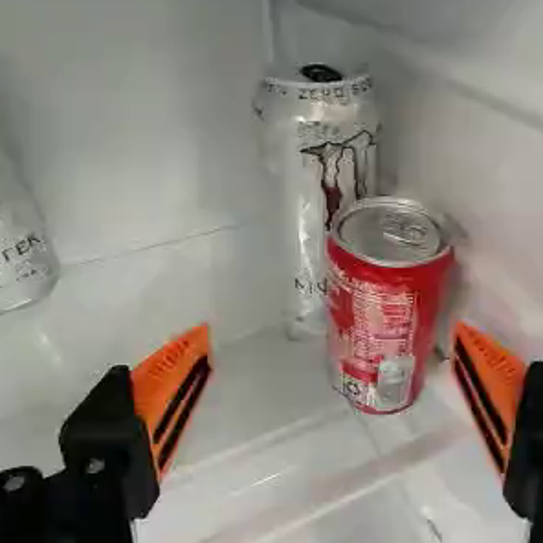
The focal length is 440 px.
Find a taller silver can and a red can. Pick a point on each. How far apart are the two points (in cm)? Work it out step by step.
Taller silver can: pixel (314, 175), depth ~ 21.0 cm
Red can: pixel (384, 305), depth ~ 18.1 cm
Gap across the image ~ 6.6 cm
Depth gap = 21.0 - 18.1 = 2.9 cm
Total distance = sqrt(gap across the image**2 + depth gap**2) = sqrt(6.6**2 + 2.9**2) = 7.2 cm
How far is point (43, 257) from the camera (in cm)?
30.2
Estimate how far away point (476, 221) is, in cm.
20.3
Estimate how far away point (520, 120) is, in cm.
16.6
